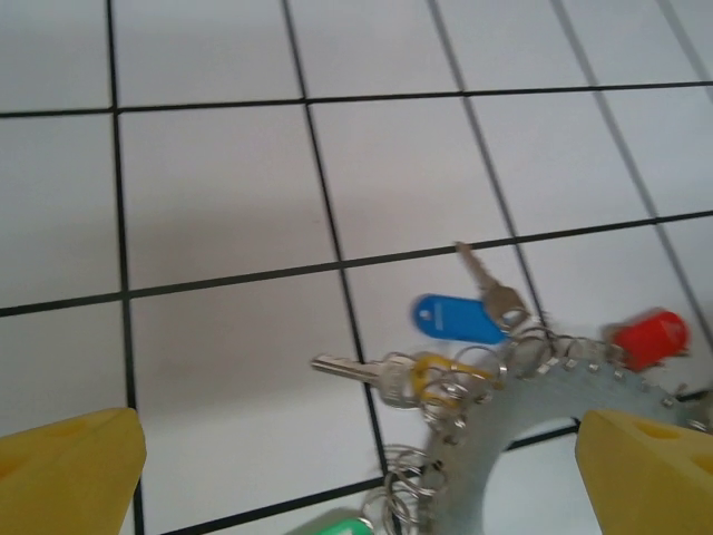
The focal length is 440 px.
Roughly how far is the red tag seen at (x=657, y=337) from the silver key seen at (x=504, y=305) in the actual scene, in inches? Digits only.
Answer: 3.4
